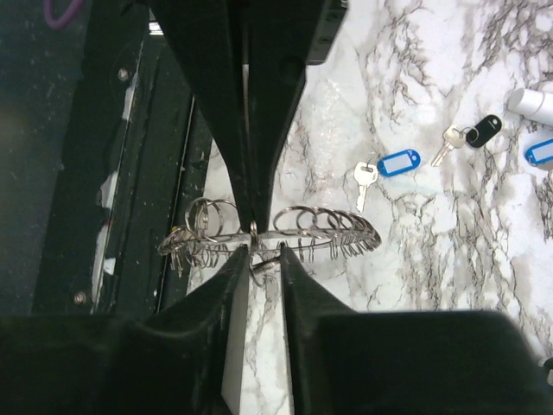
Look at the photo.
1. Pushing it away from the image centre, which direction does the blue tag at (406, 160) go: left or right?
right
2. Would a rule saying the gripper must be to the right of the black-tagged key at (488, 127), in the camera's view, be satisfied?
no
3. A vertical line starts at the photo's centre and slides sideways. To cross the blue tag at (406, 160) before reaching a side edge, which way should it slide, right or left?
right
